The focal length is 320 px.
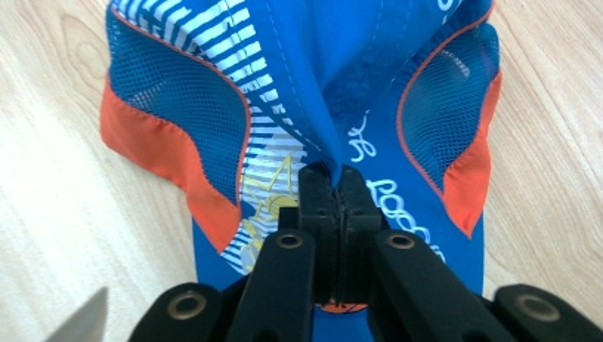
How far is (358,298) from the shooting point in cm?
8.4

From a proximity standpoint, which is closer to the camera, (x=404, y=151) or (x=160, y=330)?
(x=160, y=330)

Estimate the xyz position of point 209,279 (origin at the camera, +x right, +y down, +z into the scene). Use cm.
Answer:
(-4.8, 5.7, 16.8)

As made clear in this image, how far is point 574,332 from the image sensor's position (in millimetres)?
50

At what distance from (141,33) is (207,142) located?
5.3 cm

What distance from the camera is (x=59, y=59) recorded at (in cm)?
18.2

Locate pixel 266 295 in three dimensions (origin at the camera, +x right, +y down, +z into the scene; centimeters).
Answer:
(-0.6, 2.2, 5.6)

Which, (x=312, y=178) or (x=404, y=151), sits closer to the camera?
(x=312, y=178)

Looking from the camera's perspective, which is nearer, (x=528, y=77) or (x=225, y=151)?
(x=225, y=151)

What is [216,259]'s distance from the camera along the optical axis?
0.164 metres

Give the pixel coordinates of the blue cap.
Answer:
(305, 57)

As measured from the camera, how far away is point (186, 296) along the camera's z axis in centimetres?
5.9

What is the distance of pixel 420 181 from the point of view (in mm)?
163

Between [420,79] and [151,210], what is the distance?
0.522 ft

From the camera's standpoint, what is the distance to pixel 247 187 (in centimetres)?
12.4

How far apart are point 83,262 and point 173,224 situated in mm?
53

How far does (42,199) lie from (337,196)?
17.5cm

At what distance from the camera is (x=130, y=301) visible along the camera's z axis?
17.2 cm
